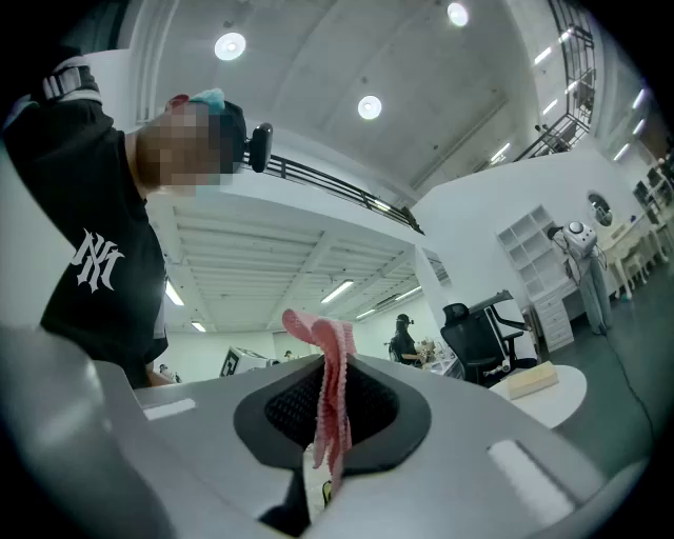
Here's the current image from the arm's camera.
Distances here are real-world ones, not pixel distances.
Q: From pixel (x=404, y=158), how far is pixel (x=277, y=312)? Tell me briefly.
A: Approximately 6.19 m.
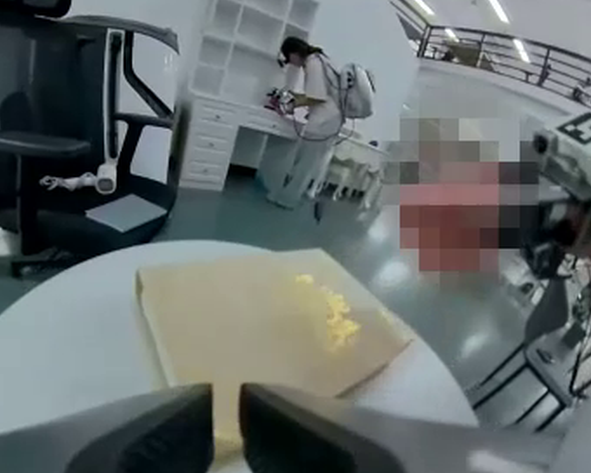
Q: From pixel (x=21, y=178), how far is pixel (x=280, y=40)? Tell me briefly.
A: Approximately 2.61 m.
